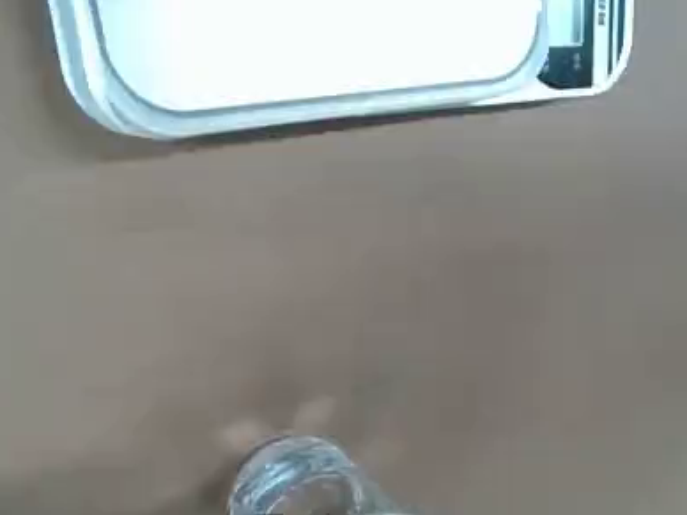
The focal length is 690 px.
From the camera's point of view, how much farther is the spot at (532, 101) than the spot at (526, 23)? Spell it out.

five centimetres

From the camera's point of view, how much farther is the spot at (611, 450) than the spot at (36, 82)? Spell it out.

twelve centimetres

From the camera's point of view, how much farther is the spot at (372, 448) than the spot at (25, 390)? Spell it out.

five centimetres

What's the spatial distance between the spot at (372, 448) and the spot at (611, 450)? Spell it out.

thirteen centimetres

